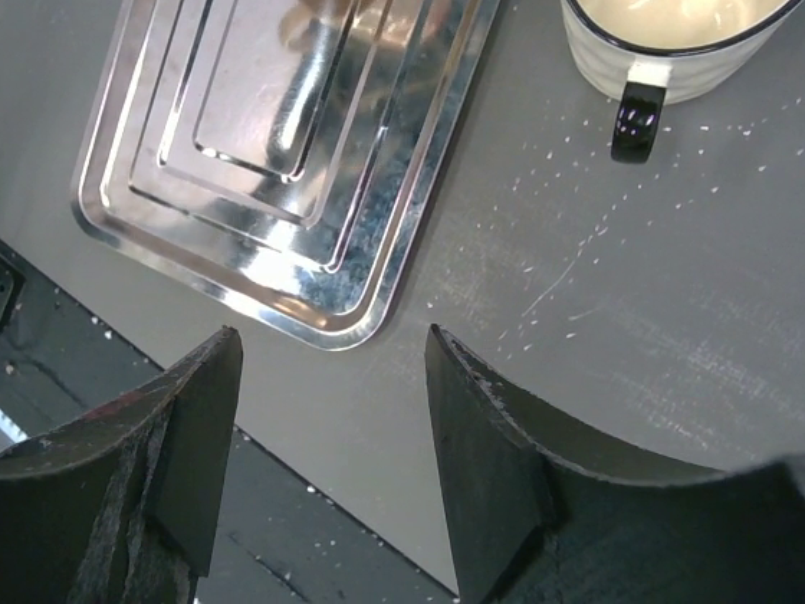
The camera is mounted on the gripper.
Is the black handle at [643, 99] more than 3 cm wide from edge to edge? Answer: nope
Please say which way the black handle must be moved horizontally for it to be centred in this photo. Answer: left
